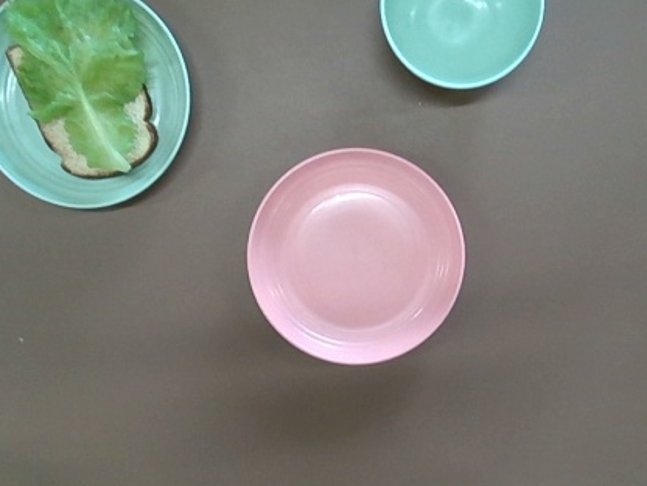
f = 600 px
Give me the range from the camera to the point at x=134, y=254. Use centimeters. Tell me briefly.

About 58.3 centimeters.

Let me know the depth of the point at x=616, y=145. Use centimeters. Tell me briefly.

55.1 centimeters from the camera.

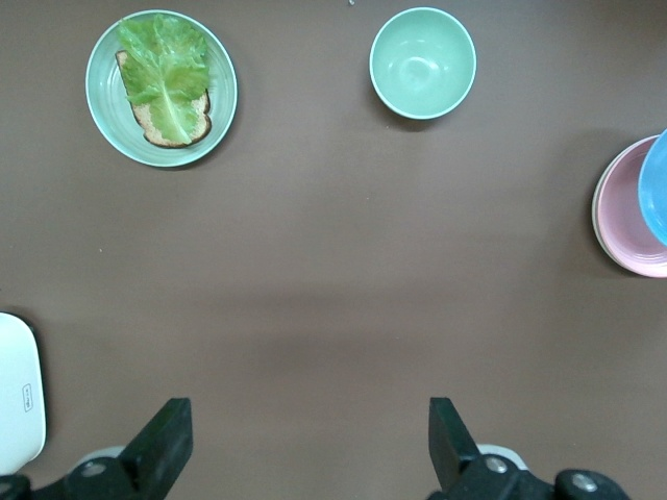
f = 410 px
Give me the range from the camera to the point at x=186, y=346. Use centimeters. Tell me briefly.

About 59.9 centimeters.

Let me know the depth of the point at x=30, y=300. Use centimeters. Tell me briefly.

58.9 centimeters from the camera.

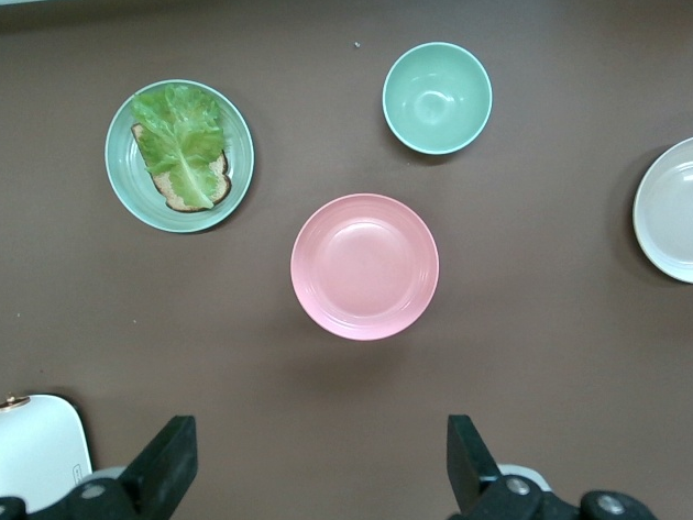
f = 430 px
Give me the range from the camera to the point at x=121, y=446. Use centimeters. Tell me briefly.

About 62.8 centimeters.

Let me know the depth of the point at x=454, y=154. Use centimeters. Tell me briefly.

57.8 centimeters from the camera.

